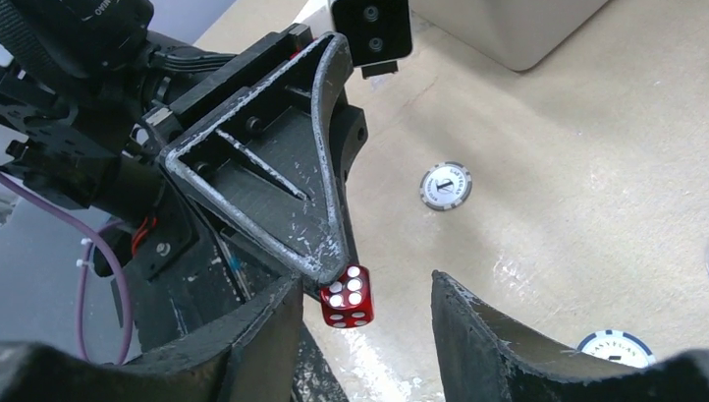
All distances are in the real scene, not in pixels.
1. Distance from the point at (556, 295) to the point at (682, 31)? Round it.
approximately 8 inches
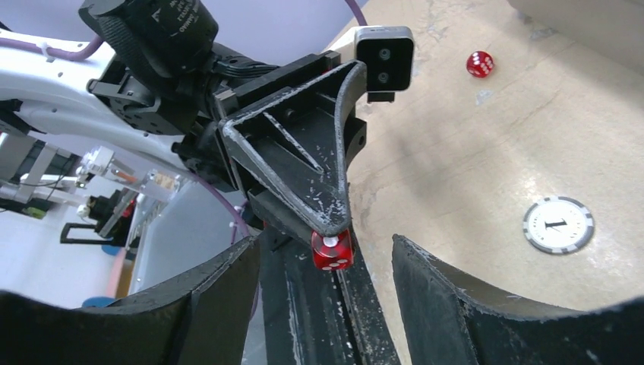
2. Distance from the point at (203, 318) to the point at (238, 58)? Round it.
approximately 8 inches
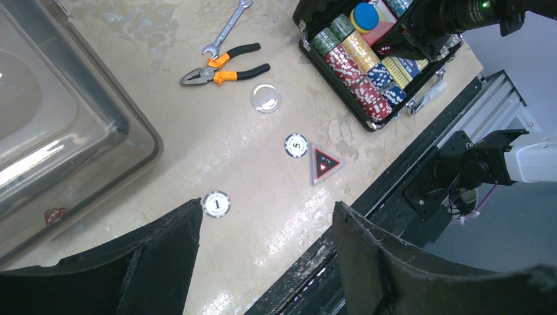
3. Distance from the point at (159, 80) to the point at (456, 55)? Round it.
approximately 23 inches
